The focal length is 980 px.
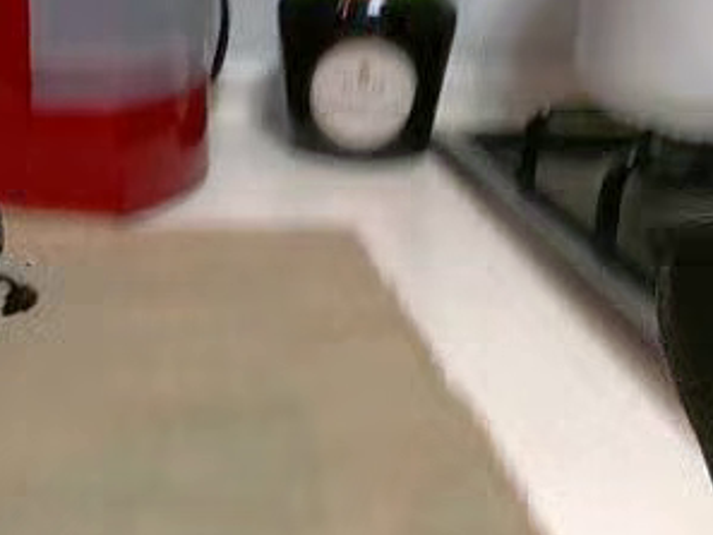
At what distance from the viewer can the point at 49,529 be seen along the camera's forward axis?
0.683ft

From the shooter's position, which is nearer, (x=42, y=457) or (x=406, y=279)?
(x=42, y=457)

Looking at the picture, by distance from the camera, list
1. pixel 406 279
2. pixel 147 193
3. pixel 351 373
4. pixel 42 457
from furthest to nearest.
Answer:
pixel 147 193 → pixel 406 279 → pixel 351 373 → pixel 42 457

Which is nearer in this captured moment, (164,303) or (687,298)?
(687,298)

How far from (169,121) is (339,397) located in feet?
0.66

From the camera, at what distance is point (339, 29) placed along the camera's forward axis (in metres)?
0.50

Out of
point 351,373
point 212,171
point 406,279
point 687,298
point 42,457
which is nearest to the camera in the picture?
point 687,298

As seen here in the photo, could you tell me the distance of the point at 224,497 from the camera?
8.88 inches

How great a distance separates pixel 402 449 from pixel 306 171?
0.926 ft

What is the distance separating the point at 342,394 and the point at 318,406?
10mm

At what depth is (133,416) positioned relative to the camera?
10.09 inches

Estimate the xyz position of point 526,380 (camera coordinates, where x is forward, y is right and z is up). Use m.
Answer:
(0.303, 0.050, -0.033)

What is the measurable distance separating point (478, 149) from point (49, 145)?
246 millimetres

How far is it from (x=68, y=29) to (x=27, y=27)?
0.02m

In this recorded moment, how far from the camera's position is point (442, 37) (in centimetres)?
52.2

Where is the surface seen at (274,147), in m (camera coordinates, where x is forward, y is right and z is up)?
(0.551, -0.048, 0.069)

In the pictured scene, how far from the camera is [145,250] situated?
1.243 ft

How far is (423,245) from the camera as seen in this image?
41.4cm

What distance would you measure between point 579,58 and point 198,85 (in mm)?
193

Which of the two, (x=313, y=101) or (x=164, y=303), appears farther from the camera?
(x=313, y=101)

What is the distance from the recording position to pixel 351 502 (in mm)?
230

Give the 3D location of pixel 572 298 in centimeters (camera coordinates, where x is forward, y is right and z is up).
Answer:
(36.8, 7.8, -1.0)

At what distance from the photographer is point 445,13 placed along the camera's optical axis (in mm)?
520
